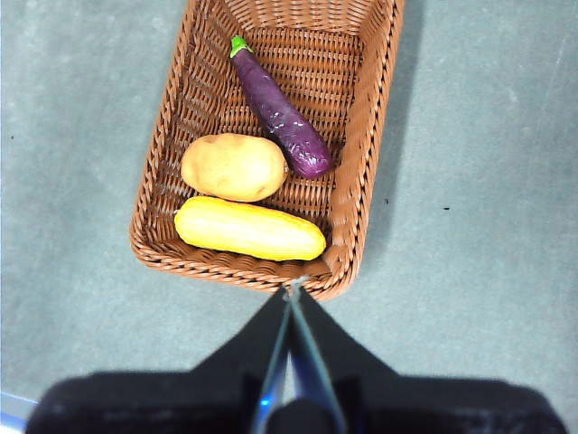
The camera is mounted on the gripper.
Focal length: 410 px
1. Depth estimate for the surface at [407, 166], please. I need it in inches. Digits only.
15.1
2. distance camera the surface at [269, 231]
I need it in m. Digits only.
0.339
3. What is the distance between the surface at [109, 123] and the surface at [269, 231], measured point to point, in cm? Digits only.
22.8
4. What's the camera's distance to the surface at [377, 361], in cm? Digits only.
8.6
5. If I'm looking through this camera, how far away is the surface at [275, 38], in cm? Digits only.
41.7
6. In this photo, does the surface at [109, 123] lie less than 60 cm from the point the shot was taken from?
Yes
